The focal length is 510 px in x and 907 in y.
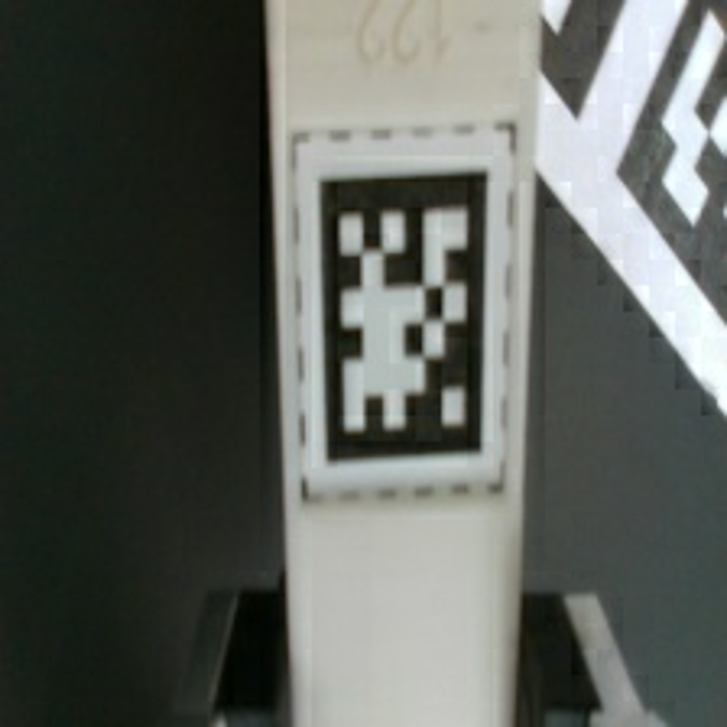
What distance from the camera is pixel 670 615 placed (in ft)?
0.53

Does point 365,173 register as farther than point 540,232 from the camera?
No

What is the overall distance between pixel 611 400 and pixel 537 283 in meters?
0.03

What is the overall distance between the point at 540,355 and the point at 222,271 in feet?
0.28

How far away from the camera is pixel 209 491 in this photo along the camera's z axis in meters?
0.14

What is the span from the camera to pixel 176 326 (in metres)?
0.13

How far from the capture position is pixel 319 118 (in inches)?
2.49

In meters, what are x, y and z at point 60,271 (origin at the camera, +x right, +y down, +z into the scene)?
(-0.074, -0.012, 0.124)

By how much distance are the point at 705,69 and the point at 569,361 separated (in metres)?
0.05

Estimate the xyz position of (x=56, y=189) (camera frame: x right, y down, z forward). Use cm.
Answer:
(-7.3, -2.2, 12.0)

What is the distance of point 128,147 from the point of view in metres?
0.12

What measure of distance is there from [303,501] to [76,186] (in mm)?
85

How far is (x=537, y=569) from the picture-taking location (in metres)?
0.15

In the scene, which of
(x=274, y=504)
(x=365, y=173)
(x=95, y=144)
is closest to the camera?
(x=365, y=173)

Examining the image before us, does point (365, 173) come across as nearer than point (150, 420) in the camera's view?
Yes

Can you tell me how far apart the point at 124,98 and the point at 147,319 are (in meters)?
0.03

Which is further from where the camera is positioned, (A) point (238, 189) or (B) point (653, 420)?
(B) point (653, 420)

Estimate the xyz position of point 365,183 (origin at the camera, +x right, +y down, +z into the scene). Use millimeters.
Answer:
(0, -12, 64)

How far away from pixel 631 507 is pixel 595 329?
35 millimetres

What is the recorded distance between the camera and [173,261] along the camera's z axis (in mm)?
126

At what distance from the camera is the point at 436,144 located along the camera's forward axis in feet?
0.21

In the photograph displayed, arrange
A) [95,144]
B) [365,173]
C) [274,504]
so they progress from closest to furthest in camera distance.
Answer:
[365,173] < [95,144] < [274,504]

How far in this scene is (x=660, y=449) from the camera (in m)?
0.15
